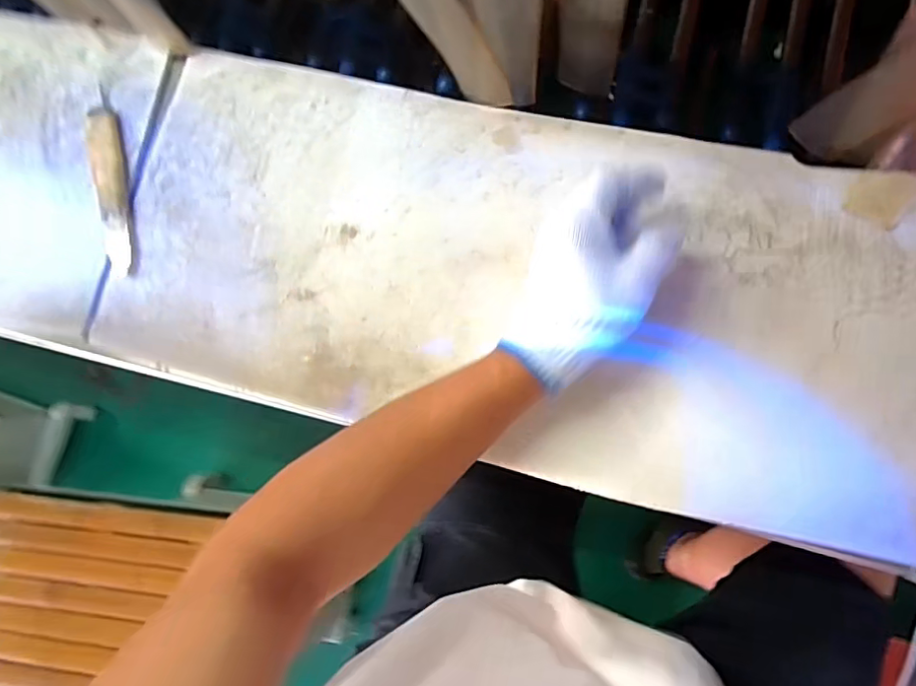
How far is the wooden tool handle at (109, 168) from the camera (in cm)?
51.5
